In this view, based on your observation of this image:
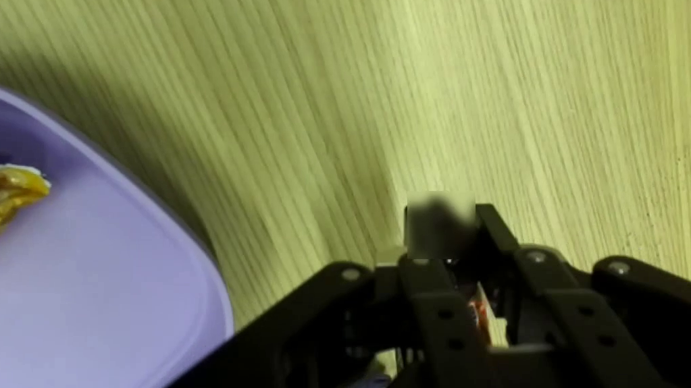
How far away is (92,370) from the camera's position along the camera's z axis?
24.5 cm

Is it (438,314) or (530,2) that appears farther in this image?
(530,2)

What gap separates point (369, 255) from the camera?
0.794ft

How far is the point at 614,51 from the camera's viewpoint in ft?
0.730

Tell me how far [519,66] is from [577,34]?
0.029 meters

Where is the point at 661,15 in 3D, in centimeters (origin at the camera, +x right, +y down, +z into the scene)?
(14.3, -8.1, 22.0)

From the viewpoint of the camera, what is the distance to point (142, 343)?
24.3cm

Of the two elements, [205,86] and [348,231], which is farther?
[348,231]

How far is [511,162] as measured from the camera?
235 millimetres

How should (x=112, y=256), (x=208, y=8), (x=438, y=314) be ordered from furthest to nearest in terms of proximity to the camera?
(x=112, y=256) → (x=208, y=8) → (x=438, y=314)

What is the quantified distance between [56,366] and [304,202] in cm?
14.3

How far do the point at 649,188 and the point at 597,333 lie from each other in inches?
7.57

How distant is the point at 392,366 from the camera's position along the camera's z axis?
10.37 inches

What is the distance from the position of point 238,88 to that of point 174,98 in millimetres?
26

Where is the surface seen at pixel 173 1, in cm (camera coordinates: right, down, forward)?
(-6.8, -7.6, 19.7)

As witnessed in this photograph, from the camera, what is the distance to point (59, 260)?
22.5 cm

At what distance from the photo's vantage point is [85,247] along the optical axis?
225 mm

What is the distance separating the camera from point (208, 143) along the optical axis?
216 millimetres

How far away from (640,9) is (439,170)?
114 mm

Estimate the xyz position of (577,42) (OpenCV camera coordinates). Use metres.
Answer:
(0.105, -0.068, 0.220)

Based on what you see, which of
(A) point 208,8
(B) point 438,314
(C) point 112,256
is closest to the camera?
(B) point 438,314

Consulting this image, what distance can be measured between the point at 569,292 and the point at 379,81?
13.5cm

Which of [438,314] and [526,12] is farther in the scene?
[526,12]
